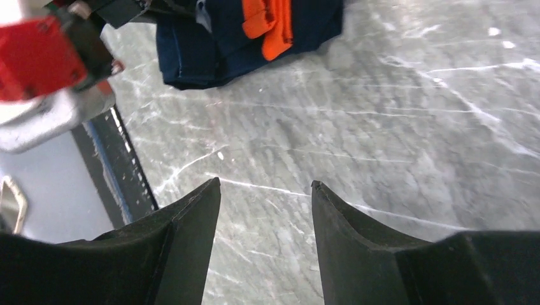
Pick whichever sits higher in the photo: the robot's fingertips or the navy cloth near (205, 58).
the navy cloth near (205, 58)
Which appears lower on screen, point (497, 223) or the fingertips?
point (497, 223)
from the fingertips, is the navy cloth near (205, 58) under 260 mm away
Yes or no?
yes
